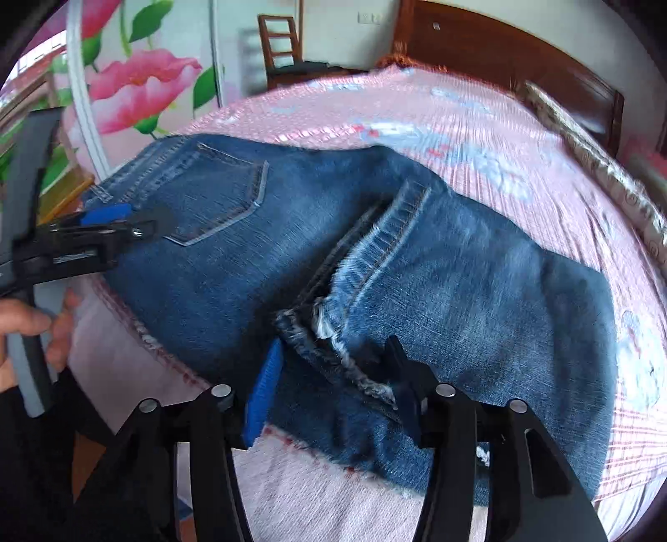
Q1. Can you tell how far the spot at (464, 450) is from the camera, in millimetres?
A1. Roughly 48 mm.

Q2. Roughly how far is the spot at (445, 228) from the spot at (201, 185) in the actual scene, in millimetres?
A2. Roughly 196 mm.

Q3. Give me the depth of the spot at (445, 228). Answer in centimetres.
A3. Roughly 17.3 cm.

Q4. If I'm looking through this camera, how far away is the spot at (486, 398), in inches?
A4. Roughly 4.2 in.

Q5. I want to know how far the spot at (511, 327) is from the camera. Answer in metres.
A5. Roughly 0.131 m.

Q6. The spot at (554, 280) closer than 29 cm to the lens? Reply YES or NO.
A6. YES.

